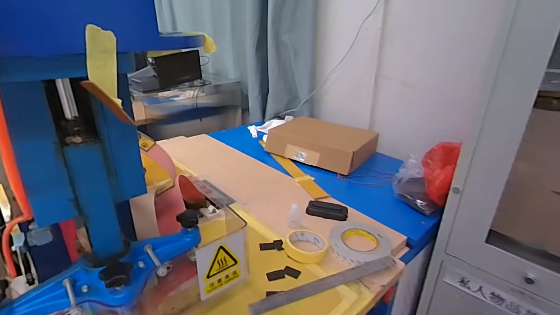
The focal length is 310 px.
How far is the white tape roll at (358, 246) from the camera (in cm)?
72.5
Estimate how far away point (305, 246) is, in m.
0.677
